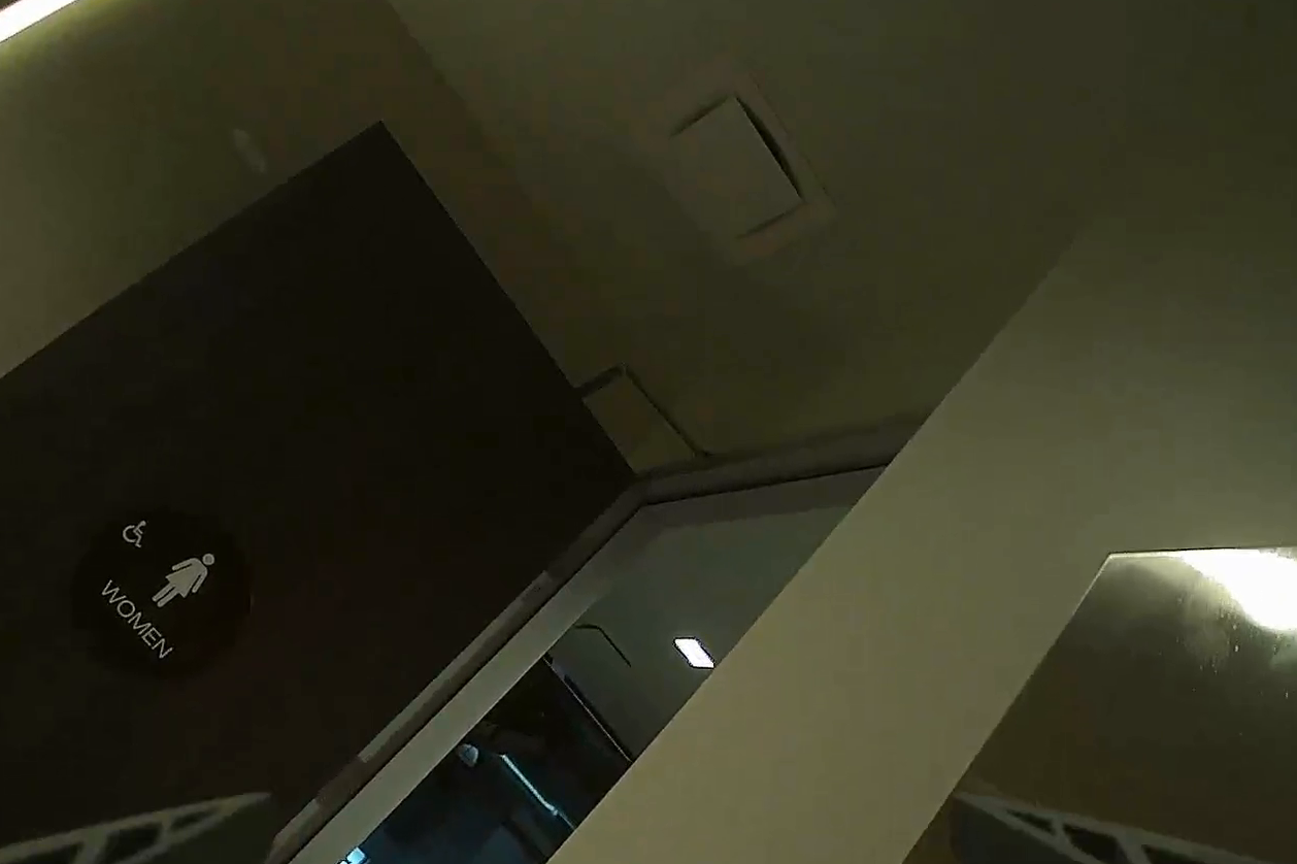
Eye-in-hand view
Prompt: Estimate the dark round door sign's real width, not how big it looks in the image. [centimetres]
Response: 29 cm

